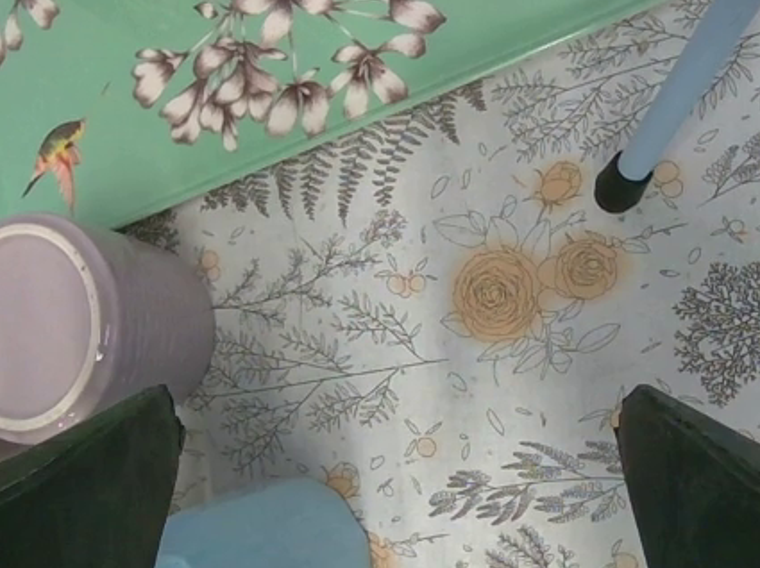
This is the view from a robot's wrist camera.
Is the blue mug at pixel 263,559 less or more of a hazard to an arm working on the right side of the view than to one on the left?
Answer: less
Nudging the blue mug at pixel 263,559 sideways with fingers on its left side in the camera's view: away from the gripper or toward the gripper?
Answer: toward the gripper
